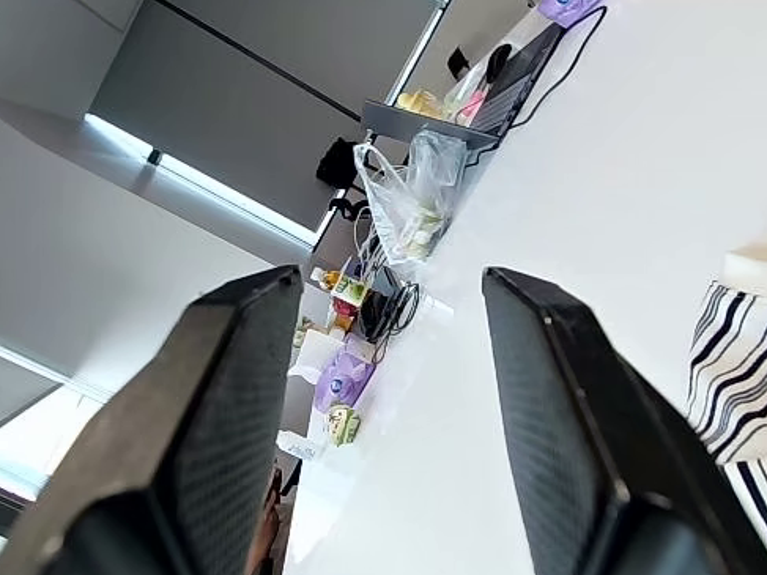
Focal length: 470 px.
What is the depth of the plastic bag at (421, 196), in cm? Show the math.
Physical span ≈ 16.9 cm
Edges: (372, 212), (459, 185)
Span in the image = √((459 - 372)² + (212 - 185)²) = 91 px
Depth = focal length · physical span / span in the image = 470 · 16.9 / 91 = 87.3 cm
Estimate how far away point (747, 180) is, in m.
0.267
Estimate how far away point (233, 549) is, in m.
0.069
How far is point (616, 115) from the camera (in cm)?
45.7
